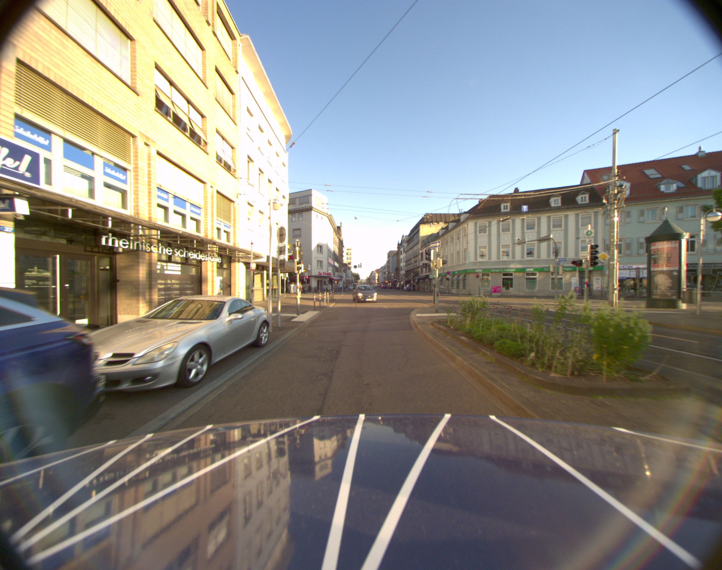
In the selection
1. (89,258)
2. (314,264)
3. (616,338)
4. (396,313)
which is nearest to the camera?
(616,338)

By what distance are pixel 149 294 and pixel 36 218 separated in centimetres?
367

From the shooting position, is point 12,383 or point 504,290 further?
point 504,290

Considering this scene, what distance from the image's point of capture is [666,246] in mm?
14874

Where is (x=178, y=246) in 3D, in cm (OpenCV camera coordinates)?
(-737, -166, 1016)

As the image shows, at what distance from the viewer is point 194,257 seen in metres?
11.1

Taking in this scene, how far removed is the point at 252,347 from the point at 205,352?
1812 mm

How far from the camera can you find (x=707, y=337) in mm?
7538

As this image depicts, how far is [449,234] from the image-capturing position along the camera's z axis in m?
46.3

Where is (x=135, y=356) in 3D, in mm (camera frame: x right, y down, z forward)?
(-3074, 931, 3430)

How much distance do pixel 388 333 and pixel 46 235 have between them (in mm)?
10652

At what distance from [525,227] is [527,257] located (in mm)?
4011

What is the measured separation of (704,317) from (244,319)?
61.2 feet

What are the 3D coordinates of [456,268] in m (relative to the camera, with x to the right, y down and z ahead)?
(15.83, -3.23, 42.51)

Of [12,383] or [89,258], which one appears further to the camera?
[89,258]

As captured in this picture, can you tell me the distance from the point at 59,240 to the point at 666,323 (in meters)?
22.2

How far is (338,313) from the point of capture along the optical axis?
559 inches

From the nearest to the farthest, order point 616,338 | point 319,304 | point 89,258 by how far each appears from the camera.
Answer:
point 616,338 → point 89,258 → point 319,304

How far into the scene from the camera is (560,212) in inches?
1283

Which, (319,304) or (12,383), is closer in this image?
(12,383)

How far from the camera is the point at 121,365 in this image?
10.7 ft

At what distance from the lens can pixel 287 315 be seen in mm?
13337

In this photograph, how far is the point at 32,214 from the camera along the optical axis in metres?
5.31
